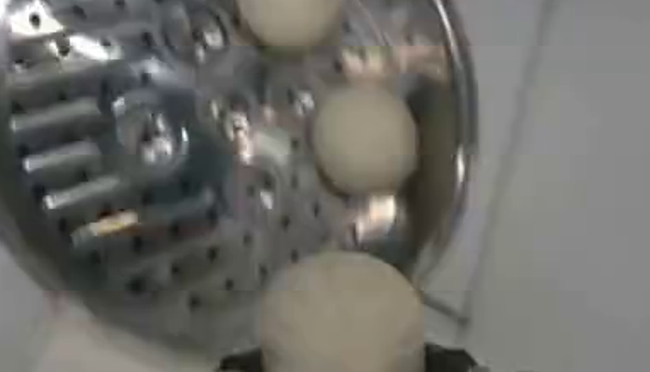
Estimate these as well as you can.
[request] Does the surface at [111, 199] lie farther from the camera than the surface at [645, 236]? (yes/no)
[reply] no
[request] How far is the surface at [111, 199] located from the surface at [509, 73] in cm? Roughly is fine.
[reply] 53 cm
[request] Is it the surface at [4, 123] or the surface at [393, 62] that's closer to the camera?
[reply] the surface at [4, 123]
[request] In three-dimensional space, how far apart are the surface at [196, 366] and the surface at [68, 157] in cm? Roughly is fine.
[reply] 14 cm
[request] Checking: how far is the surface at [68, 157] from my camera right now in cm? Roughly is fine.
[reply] 32 cm
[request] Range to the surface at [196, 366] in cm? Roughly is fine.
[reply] 27 cm
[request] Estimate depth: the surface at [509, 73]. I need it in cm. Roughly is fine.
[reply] 69 cm
